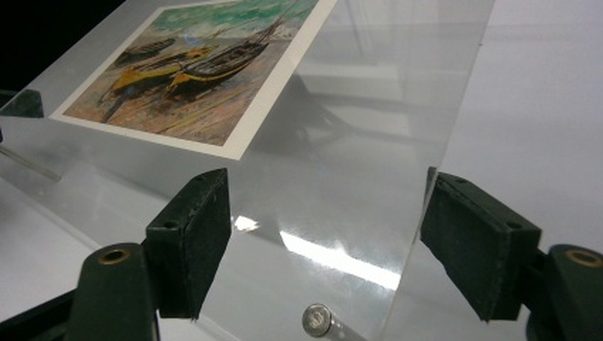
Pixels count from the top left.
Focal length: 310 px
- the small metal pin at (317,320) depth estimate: 5in.
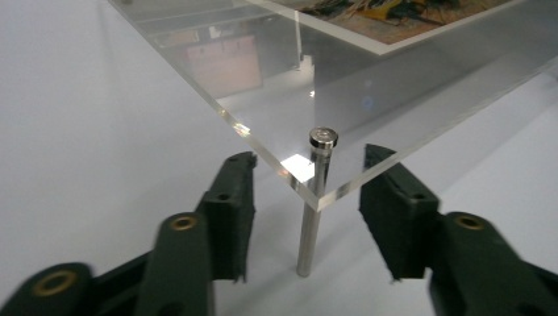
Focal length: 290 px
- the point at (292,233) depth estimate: 5in.
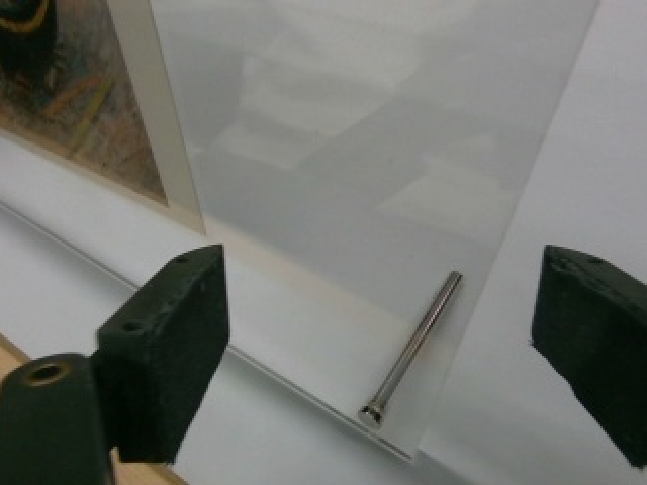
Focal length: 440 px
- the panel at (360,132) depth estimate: 9in.
